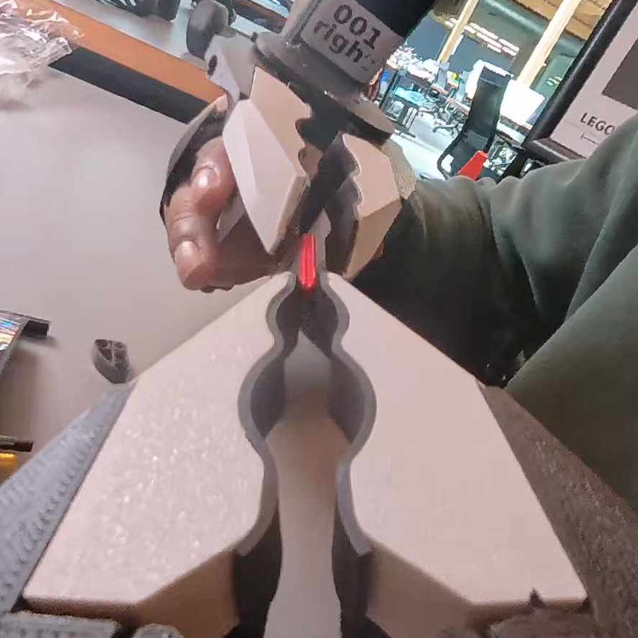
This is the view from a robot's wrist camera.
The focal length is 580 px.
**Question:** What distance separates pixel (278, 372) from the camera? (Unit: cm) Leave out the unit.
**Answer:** 10.4

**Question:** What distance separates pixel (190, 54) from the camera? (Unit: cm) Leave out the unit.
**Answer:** 71.0

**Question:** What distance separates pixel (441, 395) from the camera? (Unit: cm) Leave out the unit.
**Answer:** 9.5

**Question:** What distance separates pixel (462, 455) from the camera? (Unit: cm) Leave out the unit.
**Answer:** 8.3

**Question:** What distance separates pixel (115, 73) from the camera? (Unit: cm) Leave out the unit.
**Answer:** 66.4

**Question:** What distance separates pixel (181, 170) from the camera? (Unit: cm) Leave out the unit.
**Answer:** 25.1

